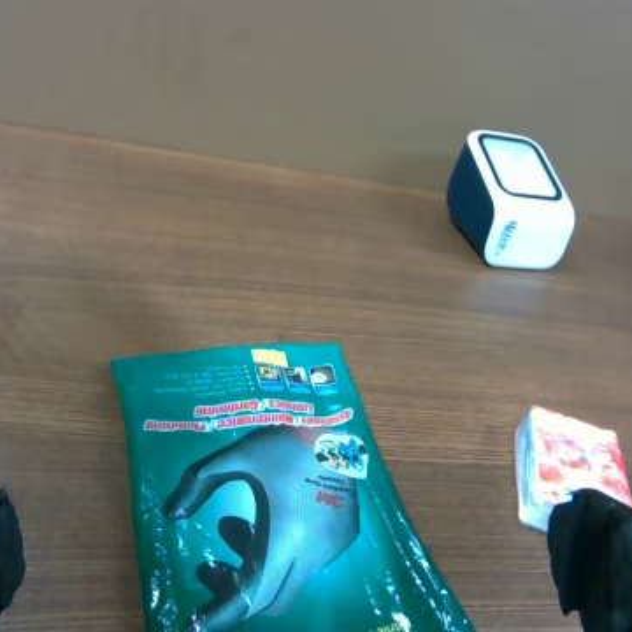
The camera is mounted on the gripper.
Input: Please work out how wide the white barcode scanner is.
Output: 11.9 centimeters
Input: How much distance lies between the green glove package at column 280, row 546 and the white barcode scanner at column 509, row 202, point to point?
Output: 38.4 centimeters
Input: What's the camera depth reading for the white barcode scanner?
Output: 50.6 centimeters
